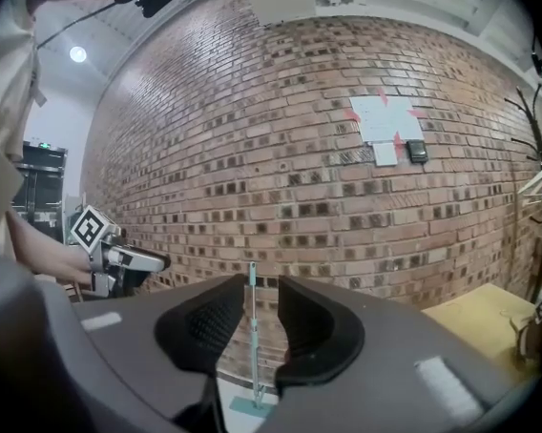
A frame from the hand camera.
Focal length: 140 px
Question: Estimate how far from the lens point (383, 160) is. Round it. Tell me briefly.
Answer: Roughly 0.46 metres.

Question: Straight-line distance, point (170, 257) to point (349, 216)? Round it. Tell me briefly.
Answer: I'd say 0.98 metres.

Question: camera to point (265, 328) distance pls
Round it. Tell me briefly.
Answer: Point (265, 328) sits about 0.62 metres away.

Question: How far away from the viewer does point (216, 229) sit? Round it. Tell me briefly.
Answer: Somewhere near 0.66 metres.

